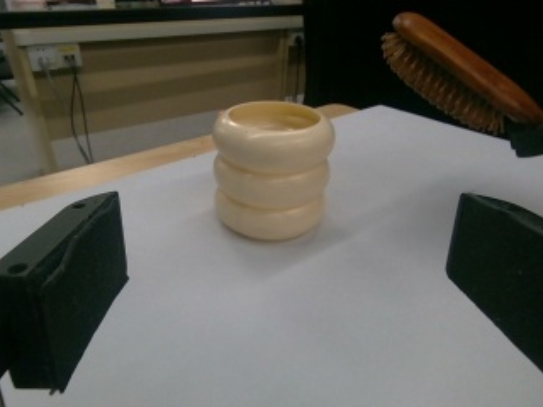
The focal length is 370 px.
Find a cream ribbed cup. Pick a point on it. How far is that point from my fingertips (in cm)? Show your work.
Where the fingertips would meet: pixel (280, 209), depth ≈ 11.2 cm
Cream ribbed cup: pixel (274, 167), depth ≈ 28.1 cm
Ahead = object depth − fingertip depth = 28.1 − 11.2 = 16.9 cm
Right of the fingertips ≈ 1.0 cm
Down from the fingertips ≈ -3.0 cm
Total distance = √(ahead² + right² + down²) = √(16.9² + 1.0² + (-3.0)²) = 17.2 cm
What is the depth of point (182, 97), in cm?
166.4
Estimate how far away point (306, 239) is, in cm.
32.7
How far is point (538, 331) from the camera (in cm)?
7.5
